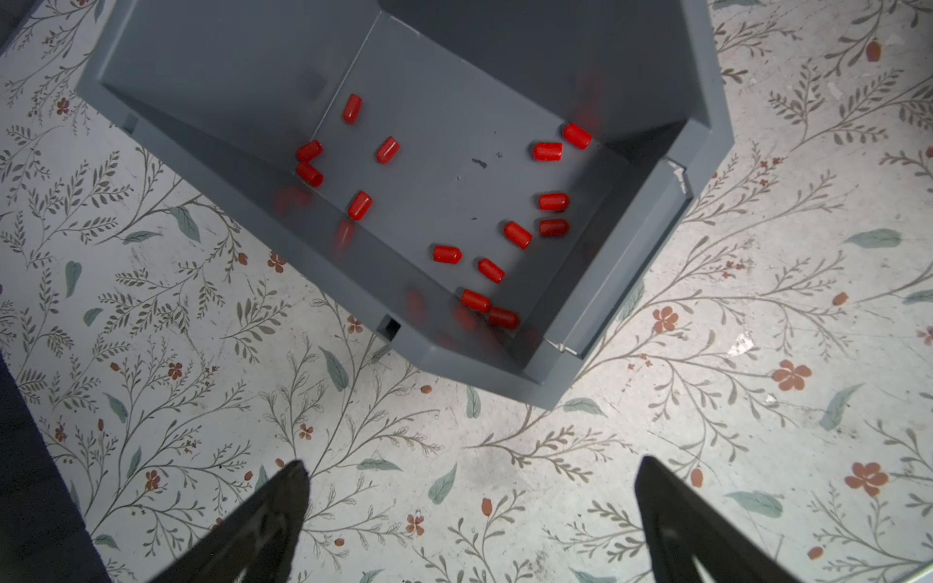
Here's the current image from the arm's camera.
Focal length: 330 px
(1) Tell me how to nudge the arm so it's aiming right at the grey bin seen at x=227, y=61. A rough figure will do. Spell it out.
Solution: left by one hundred twenty-four millimetres, up by one hundred eleven millimetres
(2) would 270 millimetres of forward travel leave the gripper short of the grey bin seen at x=227, y=61
Write 1 for yes and 0 for no.
Solution: 0
